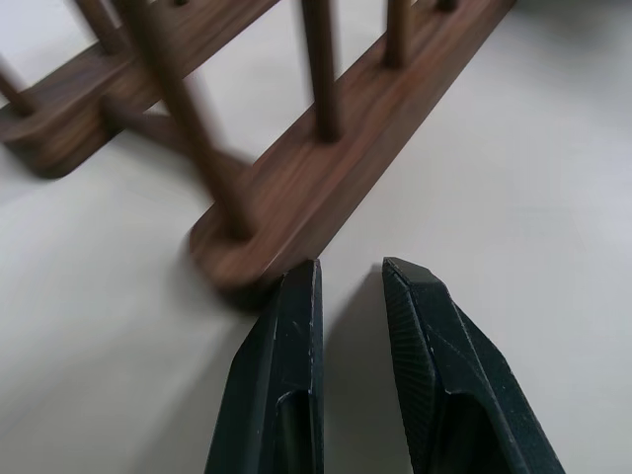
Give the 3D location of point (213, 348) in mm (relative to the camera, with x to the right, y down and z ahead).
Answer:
(-25, 27, 95)

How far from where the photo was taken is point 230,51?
179 mm

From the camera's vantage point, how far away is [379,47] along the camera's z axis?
127 mm

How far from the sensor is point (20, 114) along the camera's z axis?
0.127m

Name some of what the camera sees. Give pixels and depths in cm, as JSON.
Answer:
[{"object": "rack", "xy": [327, 187], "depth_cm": 9.5}]

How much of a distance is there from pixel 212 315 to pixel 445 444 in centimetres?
6.2

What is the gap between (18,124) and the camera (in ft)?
0.416

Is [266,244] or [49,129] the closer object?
[266,244]

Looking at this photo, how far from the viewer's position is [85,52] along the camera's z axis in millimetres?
146

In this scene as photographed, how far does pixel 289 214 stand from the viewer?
0.092 m

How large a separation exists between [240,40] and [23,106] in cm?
9.7

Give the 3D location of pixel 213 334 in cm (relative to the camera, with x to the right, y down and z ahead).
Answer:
(-2.5, 2.4, 9.7)

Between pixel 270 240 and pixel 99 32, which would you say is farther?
pixel 99 32

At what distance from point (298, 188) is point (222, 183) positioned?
0.024 meters

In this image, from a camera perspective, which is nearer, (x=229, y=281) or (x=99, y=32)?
(x=229, y=281)

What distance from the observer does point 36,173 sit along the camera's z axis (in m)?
0.137

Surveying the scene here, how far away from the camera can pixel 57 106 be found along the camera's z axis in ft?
0.426

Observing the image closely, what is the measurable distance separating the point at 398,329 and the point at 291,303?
0.024 m
